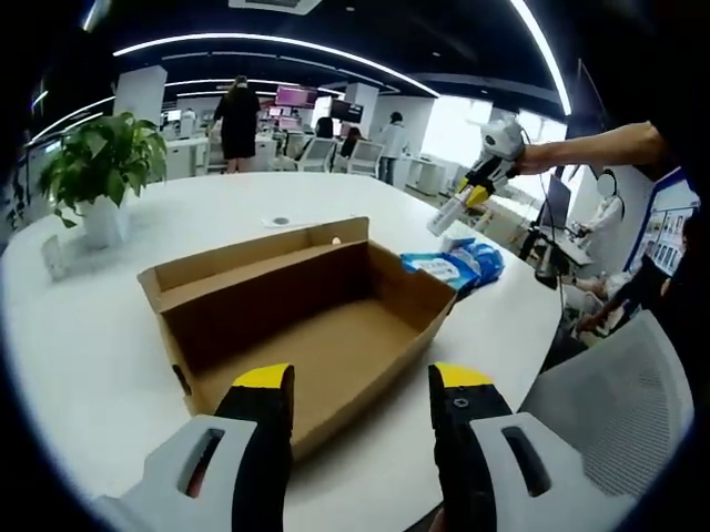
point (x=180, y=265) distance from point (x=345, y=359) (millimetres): 275
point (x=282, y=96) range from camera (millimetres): 2541
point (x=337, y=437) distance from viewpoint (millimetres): 178
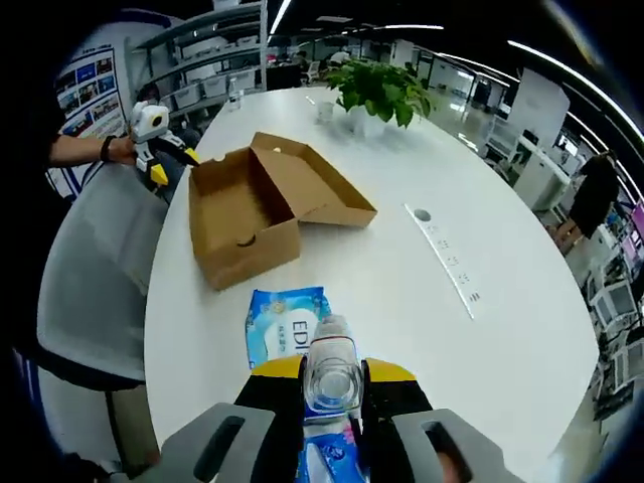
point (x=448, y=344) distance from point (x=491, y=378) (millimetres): 117
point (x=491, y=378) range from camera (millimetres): 242
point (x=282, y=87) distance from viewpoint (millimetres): 2003
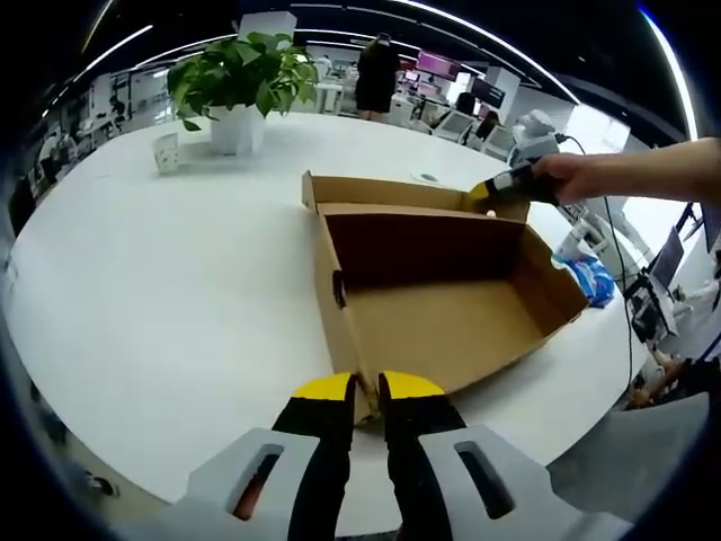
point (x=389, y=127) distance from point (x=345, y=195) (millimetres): 750
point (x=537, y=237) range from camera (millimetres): 269
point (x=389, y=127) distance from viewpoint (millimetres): 898
